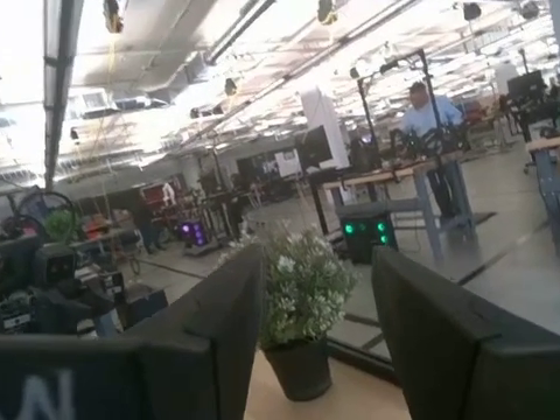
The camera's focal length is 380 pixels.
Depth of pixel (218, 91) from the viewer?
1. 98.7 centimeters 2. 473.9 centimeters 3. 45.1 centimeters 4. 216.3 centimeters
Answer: 2. 473.9 centimeters
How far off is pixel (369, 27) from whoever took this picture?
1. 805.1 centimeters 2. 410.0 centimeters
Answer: 2. 410.0 centimeters
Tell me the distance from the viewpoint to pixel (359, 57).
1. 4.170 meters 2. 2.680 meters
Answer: 1. 4.170 meters
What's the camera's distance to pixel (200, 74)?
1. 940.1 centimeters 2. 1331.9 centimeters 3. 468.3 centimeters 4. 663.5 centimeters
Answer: 3. 468.3 centimeters
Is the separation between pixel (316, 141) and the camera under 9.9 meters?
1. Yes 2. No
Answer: 1. Yes
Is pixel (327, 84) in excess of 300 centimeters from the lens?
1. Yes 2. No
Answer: 1. Yes
